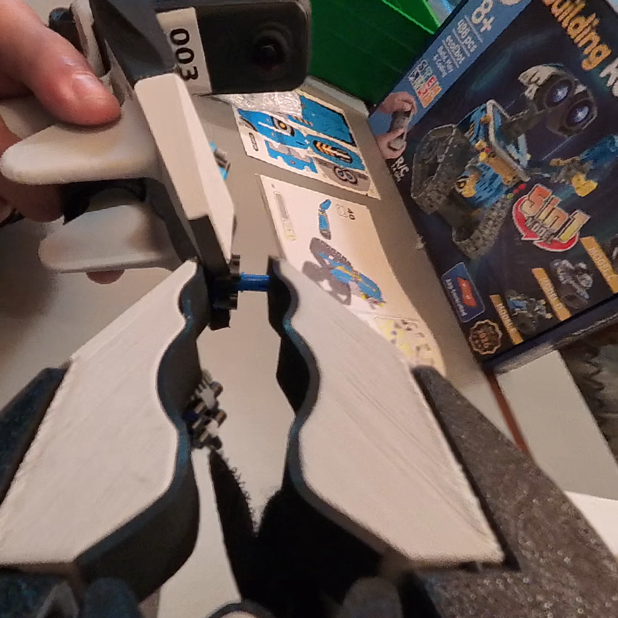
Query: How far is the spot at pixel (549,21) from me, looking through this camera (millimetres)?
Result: 447
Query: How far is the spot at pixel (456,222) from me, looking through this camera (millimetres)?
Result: 507
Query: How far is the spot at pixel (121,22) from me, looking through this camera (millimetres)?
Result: 154
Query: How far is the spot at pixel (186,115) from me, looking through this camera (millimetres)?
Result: 142
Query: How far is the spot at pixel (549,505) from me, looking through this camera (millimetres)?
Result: 74
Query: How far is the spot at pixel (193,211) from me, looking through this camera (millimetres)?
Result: 130
